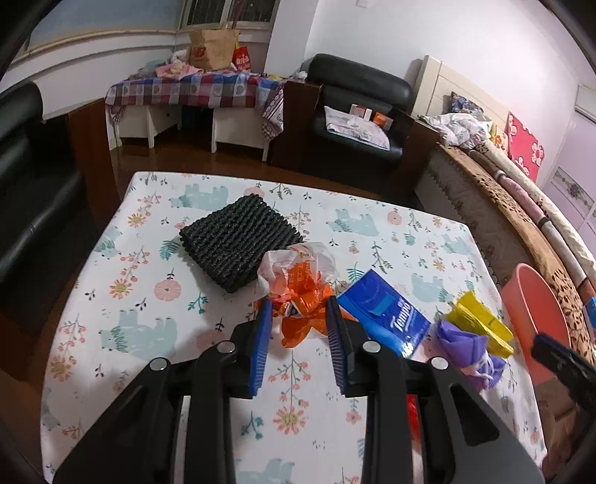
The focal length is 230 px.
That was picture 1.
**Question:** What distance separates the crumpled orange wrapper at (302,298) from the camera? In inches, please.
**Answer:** 4.9 inches

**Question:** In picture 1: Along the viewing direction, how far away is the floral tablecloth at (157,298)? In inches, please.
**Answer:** 5.9 inches

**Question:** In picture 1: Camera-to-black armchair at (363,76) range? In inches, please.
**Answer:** 50.0 inches

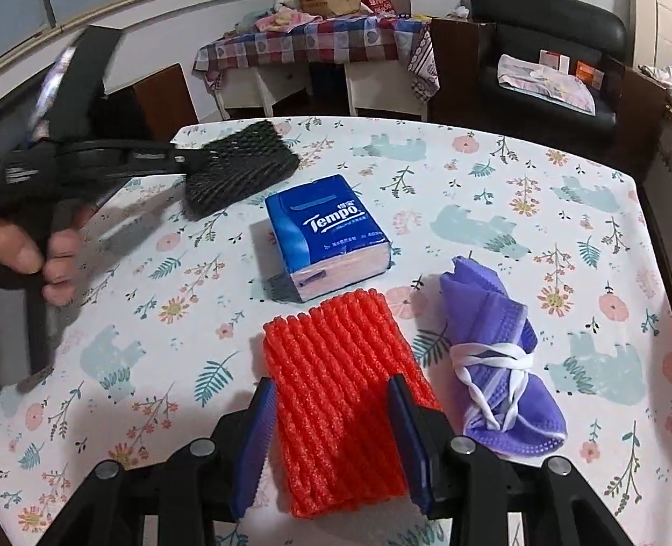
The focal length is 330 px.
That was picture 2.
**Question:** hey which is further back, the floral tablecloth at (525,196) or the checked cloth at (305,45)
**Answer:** the checked cloth

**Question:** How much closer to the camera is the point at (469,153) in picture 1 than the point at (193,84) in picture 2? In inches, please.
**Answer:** 20.3 inches

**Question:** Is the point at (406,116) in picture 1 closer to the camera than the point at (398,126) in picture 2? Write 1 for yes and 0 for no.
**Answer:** 0

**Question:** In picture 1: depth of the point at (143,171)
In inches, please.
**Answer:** 42.9 inches

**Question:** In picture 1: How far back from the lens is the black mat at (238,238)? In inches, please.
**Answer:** 7.6 inches

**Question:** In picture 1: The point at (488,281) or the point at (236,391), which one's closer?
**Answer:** the point at (236,391)

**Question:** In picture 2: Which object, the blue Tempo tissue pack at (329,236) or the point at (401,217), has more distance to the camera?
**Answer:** the point at (401,217)

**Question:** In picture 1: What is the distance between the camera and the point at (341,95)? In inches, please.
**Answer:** 51.9 inches

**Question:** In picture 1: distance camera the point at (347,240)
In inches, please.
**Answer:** 9.6 inches

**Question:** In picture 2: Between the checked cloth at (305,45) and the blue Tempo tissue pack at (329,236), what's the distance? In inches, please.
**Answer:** 58.1 inches

